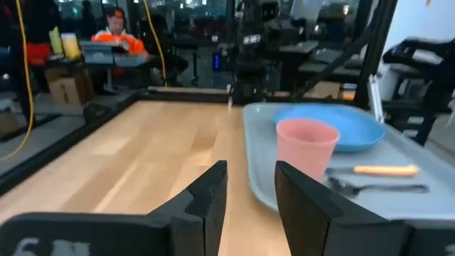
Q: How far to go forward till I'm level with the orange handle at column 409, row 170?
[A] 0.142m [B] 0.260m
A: B
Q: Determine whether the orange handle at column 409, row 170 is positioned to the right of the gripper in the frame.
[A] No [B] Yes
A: B
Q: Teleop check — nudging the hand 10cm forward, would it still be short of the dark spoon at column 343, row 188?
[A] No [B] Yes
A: B
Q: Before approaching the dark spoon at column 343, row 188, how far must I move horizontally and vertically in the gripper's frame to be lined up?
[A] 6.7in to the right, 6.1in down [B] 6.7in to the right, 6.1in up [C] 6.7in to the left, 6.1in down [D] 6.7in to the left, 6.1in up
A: A
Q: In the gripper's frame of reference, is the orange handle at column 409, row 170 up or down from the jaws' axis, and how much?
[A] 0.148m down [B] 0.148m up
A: A
